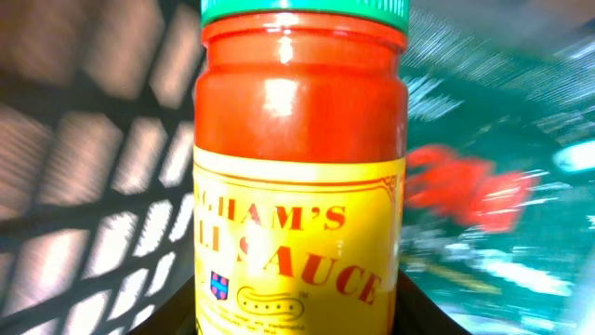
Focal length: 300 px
[INFO] closest between point column 522, row 158 and point column 248, row 192: Point column 248, row 192
[INFO] closest between point column 426, row 193 and point column 271, row 182: Point column 271, row 182
[INFO] closest between point column 494, row 209 and point column 254, row 50: Point column 254, row 50
[INFO] true distance point column 494, row 209 to point column 271, row 182: 176 mm
